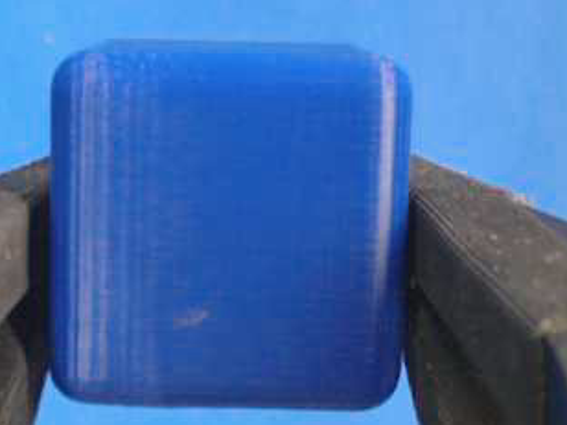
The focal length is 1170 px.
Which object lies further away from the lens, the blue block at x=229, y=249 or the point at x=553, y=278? the blue block at x=229, y=249
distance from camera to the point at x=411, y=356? 13.8cm
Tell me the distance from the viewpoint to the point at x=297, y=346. 13.0cm
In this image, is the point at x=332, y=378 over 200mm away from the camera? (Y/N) N
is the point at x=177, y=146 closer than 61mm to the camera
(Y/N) N
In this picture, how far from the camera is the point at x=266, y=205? 12.9cm
